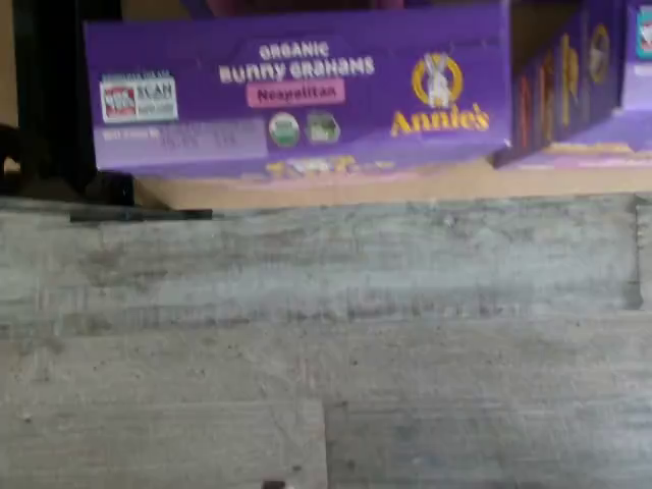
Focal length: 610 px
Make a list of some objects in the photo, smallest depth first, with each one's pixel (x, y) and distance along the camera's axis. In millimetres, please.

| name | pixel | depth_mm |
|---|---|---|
| purple cracker box | [285, 97] | 198 |
| purple cracker box | [585, 101] | 229 |

